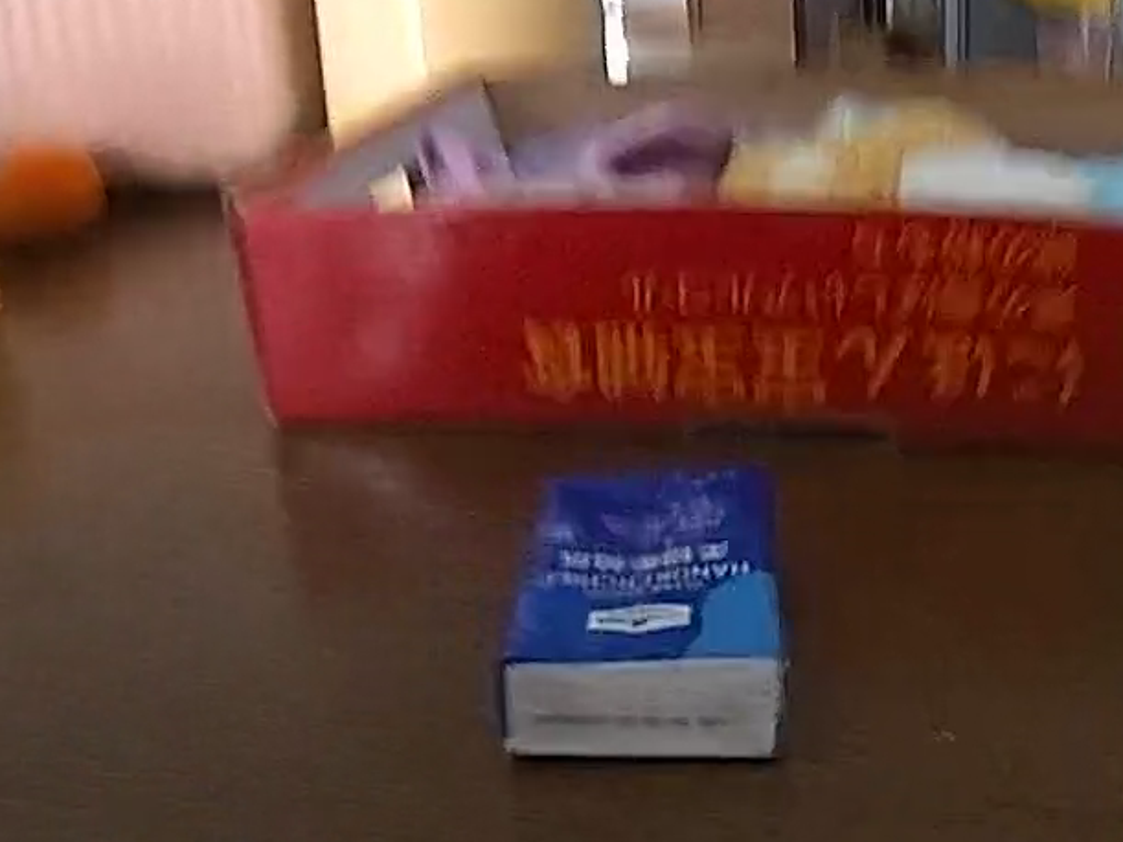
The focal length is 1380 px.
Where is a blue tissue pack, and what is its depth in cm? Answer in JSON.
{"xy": [649, 605], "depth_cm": 26.8}
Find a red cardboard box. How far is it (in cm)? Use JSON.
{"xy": [820, 344], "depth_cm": 36.5}
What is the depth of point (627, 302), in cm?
36.9
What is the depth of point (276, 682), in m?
0.298
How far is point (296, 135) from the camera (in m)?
0.674
